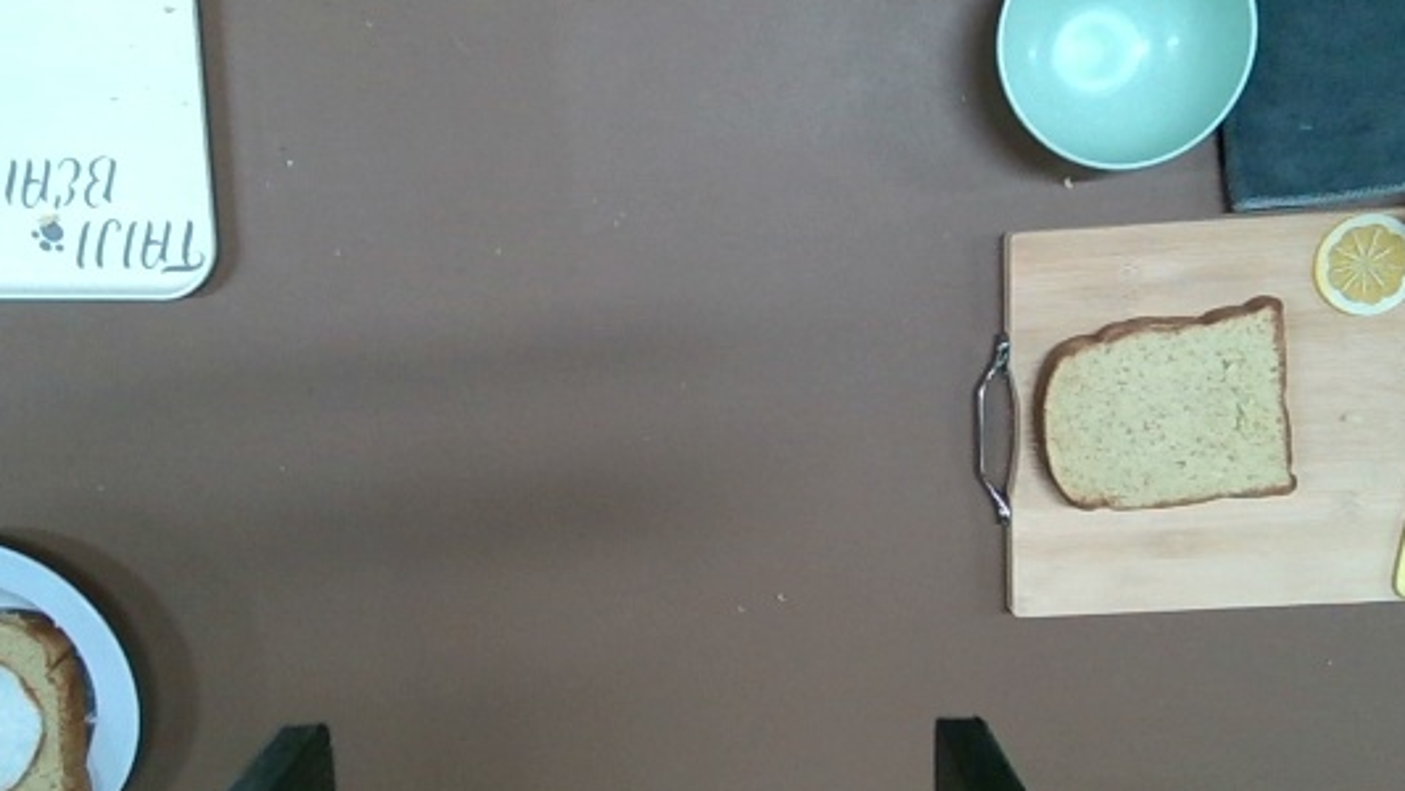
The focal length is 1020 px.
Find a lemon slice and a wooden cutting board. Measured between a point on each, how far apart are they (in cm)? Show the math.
Lemon slice: pixel (1369, 262), depth ≈ 57.9 cm
Wooden cutting board: pixel (1321, 544), depth ≈ 61.1 cm
Difference across the image ≈ 16.8 cm
Depth difference = 61.1 - 57.9 = 3.2 cm
Total distance = √(difference across the image² + depth difference²) = √(16.8² + 3.2²) = 17.1 cm
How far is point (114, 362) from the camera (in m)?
0.633
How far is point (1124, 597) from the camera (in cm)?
62.2
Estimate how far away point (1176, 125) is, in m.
0.547
